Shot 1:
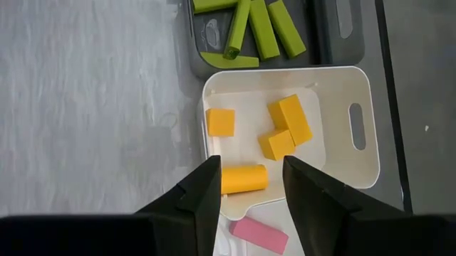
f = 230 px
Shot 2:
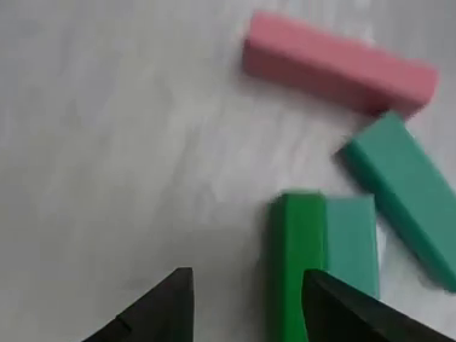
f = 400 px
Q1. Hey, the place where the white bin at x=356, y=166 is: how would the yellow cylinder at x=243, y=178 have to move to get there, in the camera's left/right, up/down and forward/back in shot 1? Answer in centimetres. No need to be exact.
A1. right by 14 cm, up by 1 cm, forward by 2 cm

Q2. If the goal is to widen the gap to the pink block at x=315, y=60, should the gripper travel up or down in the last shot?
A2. down

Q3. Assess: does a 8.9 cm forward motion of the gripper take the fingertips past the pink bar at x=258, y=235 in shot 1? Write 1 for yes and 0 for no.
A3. 0

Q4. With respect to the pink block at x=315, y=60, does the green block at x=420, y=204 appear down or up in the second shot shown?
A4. down

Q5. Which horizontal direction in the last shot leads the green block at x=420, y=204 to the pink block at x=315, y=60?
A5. left

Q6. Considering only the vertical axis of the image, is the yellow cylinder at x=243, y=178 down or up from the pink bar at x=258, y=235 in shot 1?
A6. up

